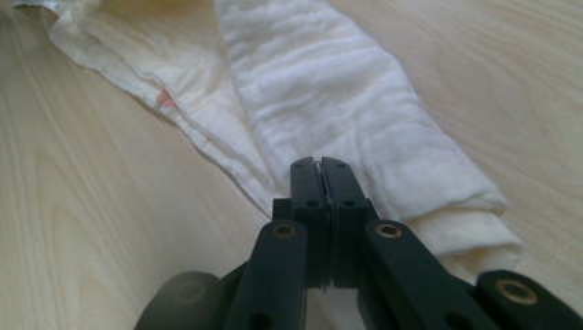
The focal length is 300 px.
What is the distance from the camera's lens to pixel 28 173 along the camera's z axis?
0.157 meters

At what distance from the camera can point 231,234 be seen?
116 millimetres

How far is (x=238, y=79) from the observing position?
0.449 ft

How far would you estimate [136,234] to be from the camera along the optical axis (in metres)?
0.125

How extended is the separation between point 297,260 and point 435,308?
0.083 feet

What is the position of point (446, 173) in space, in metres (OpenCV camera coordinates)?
(0.046, 0.003, 0.088)

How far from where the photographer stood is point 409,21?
0.487 ft

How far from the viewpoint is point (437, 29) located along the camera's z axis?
14.2 cm

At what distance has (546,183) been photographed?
102 mm

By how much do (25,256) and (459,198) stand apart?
177 mm

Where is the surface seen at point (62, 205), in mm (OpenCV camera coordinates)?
(-109, 20, 142)

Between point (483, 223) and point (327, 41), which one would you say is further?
point (327, 41)

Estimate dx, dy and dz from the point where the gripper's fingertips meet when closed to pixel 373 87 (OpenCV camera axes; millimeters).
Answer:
(23, -36, 2)

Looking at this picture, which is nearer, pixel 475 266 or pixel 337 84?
pixel 475 266

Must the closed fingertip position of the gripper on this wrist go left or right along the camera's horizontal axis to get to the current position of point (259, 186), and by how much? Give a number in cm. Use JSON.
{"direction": "left", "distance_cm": 2.0}

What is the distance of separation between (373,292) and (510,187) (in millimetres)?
71

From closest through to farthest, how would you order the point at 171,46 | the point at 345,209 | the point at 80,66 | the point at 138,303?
1. the point at 345,209
2. the point at 138,303
3. the point at 171,46
4. the point at 80,66

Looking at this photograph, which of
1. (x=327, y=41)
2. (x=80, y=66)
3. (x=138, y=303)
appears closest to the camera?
(x=138, y=303)

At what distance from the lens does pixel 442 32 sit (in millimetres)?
141

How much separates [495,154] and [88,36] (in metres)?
0.233

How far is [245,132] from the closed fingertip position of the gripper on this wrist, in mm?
34

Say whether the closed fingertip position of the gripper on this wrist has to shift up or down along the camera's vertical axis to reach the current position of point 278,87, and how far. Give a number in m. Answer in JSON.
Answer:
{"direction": "up", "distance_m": 0.039}

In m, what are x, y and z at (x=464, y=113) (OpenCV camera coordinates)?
(0.070, -0.021, 0.120)

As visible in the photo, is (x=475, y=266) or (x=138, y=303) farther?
(x=138, y=303)

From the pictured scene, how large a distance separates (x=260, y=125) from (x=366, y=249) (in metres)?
0.067

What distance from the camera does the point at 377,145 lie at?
9.8cm

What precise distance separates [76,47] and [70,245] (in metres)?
0.133
